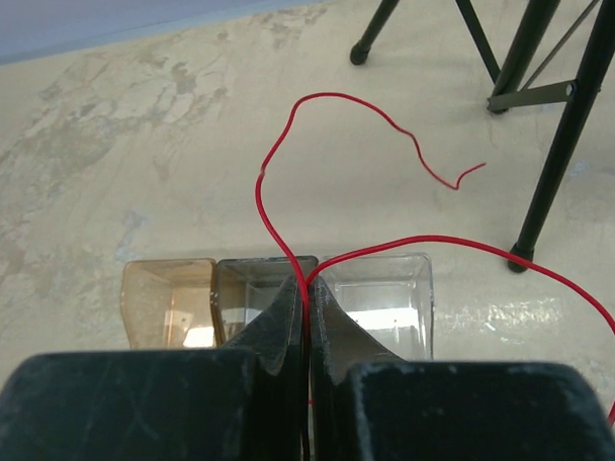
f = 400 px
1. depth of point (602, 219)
33 cm
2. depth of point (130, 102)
46 cm
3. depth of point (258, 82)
44 cm
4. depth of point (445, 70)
40 cm
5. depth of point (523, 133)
36 cm
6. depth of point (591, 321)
31 cm
